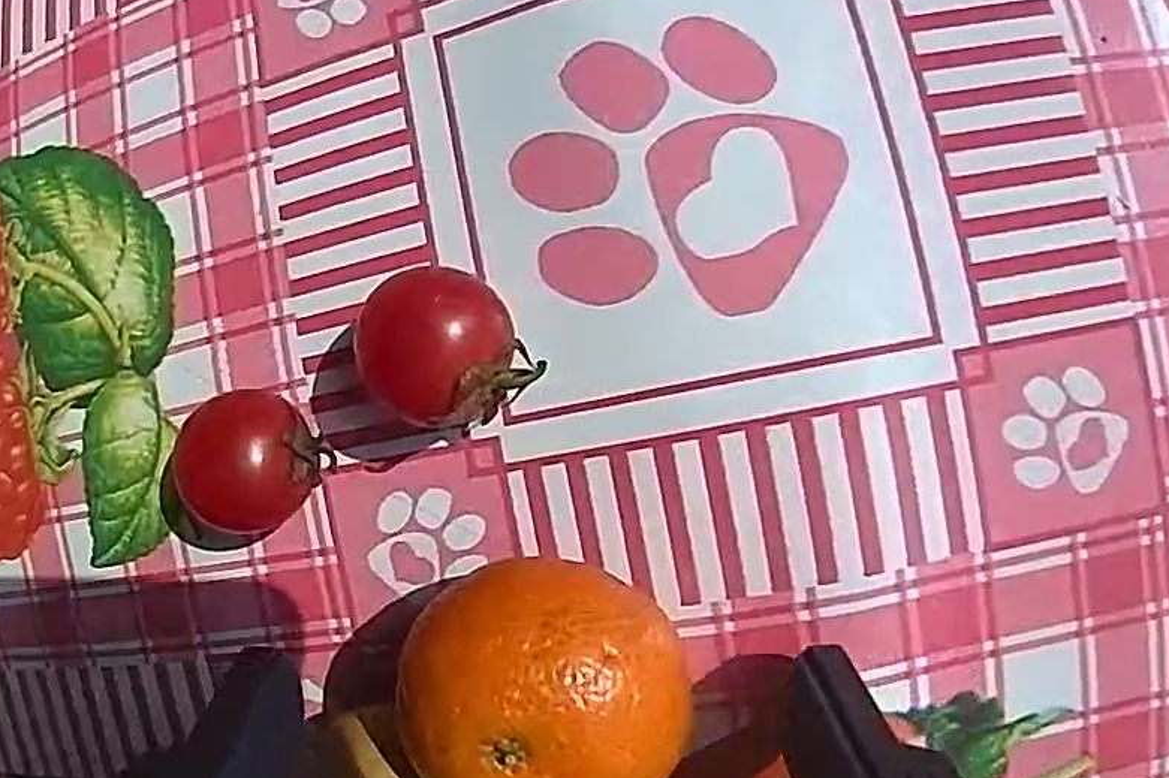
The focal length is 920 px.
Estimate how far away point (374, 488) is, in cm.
14.4
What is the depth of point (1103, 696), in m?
0.118
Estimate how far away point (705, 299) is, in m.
0.129
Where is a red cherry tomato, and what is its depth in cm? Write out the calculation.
Pixel: (431, 337)
Edges: (389, 279), (483, 420)
Apparent size = √((483 − 389)² + (420 − 279)²) = 169 px
True size ≈ 2.3 cm
Distance = focal length × true size ÷ apparent size = 920 × 2.3 ÷ 169 = 12.5 cm
